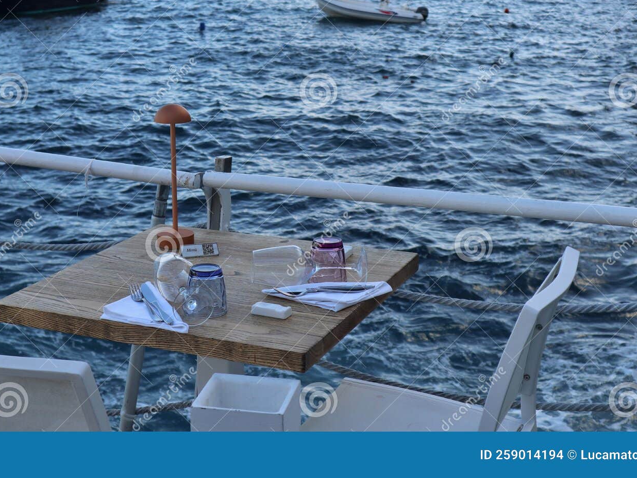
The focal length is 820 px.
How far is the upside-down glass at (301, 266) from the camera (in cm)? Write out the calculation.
Edges: (251, 269), (366, 260)
Actual span ≈ 33.8 cm
Apparent span = √((366 − 251)² + (269 − 260)²) = 115 px
Distance from the camera = focal length × actual span / apparent span = 820 × 33.8 / 115 = 241.0 cm
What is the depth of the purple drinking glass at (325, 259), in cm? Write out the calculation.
Edges: (326, 236), (326, 282)
Actual span ≈ 13.5 cm
Apparent span = 282 − 236 = 46 px
Distance from the camera = focal length × actual span / apparent span = 820 × 13.5 / 46 = 240.7 cm
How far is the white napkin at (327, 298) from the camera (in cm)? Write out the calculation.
Edges: (262, 292), (392, 290)
Actual span ≈ 34.9 cm
Apparent span = √((392 − 262)² + (292 − 290)²) = 130 px
Distance from the camera = focal length × actual span / apparent span = 820 × 34.9 / 130 = 220.1 cm
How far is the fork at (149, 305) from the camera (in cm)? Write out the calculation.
Edges: (129, 285), (163, 319)
Actual span ≈ 13.1 cm
Apparent span = √((163 − 129)² + (319 − 285)²) = 48 px
Distance from the camera = focal length × actual span / apparent span = 820 × 13.1 / 48 = 223.8 cm
